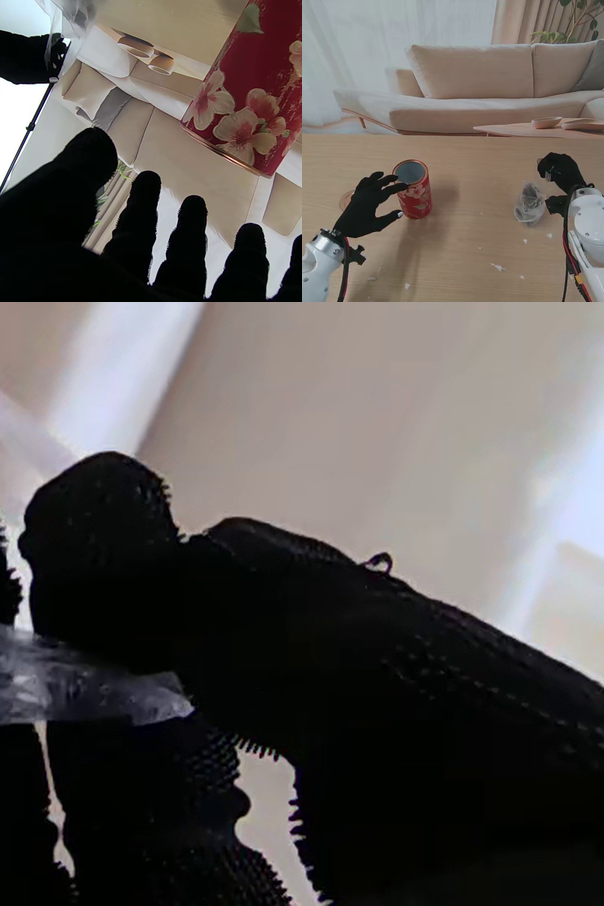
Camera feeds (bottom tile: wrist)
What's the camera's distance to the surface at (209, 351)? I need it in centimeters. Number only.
51.6
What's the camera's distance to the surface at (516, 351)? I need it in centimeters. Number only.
51.4
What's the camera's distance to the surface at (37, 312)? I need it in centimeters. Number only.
45.9
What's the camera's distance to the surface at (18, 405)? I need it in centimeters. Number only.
46.0
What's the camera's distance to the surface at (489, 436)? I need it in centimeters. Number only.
51.5
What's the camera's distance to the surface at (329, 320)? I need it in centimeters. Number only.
51.8
